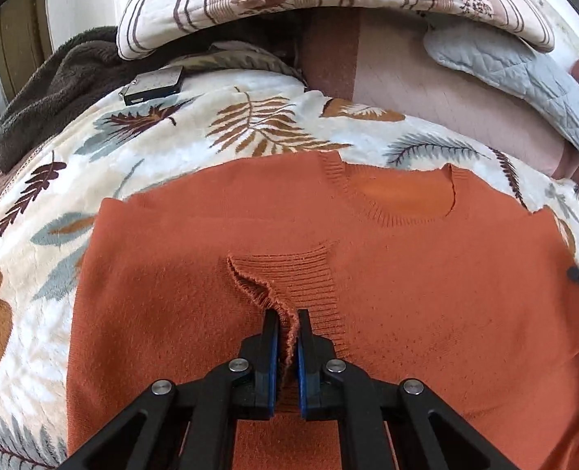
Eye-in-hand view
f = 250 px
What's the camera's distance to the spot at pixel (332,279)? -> approximately 134 millimeters
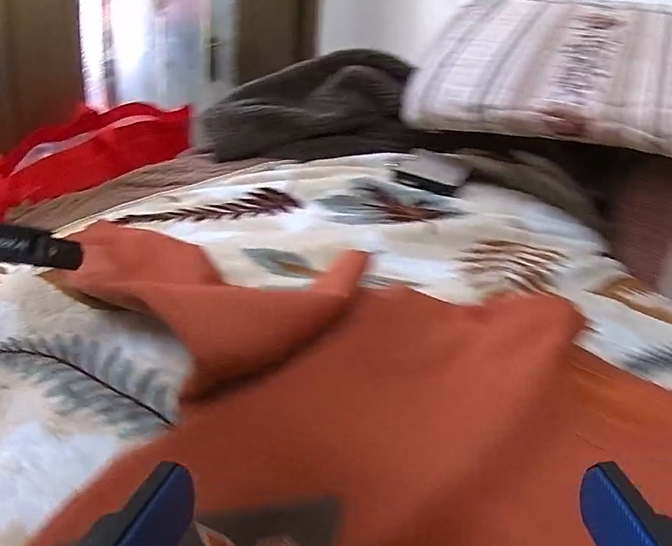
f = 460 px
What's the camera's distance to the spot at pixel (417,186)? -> approximately 570 millimeters
